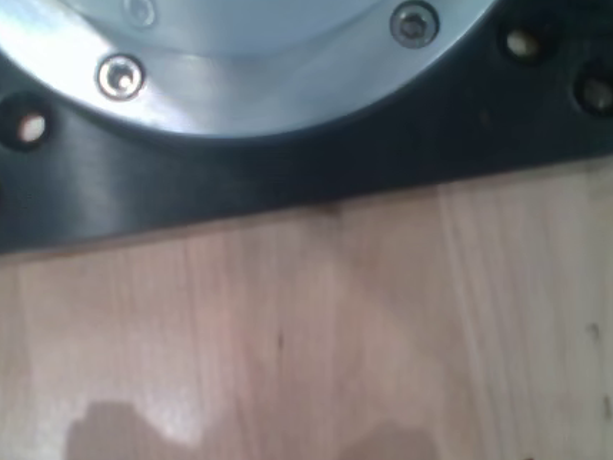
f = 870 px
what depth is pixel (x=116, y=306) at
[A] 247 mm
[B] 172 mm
B
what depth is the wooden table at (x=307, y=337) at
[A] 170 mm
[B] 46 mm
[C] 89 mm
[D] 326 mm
A
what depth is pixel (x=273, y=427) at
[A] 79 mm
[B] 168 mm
B
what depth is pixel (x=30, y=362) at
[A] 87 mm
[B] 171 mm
B
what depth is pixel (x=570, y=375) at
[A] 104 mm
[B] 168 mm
B
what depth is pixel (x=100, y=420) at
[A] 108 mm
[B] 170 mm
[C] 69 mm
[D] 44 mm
B
